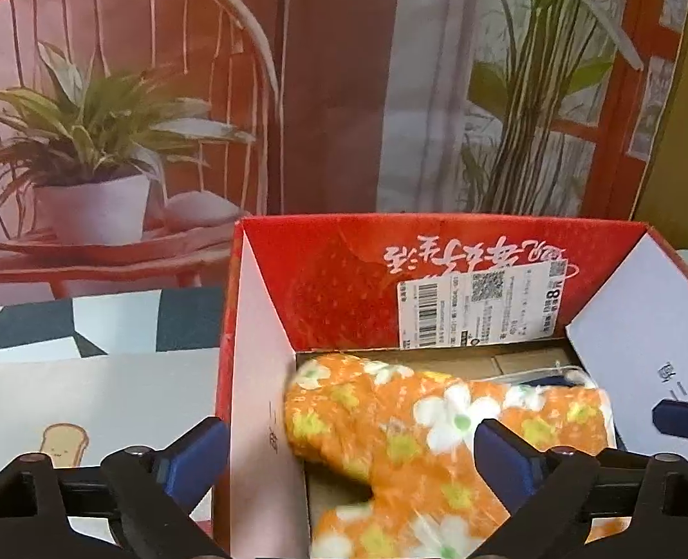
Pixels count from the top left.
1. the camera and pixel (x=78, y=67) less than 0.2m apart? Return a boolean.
false
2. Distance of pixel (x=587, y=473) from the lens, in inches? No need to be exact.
3
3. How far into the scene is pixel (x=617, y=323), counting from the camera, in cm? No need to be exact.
32
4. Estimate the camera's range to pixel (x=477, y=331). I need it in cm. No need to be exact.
35
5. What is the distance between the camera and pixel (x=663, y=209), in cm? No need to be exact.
60
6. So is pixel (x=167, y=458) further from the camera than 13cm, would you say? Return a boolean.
false
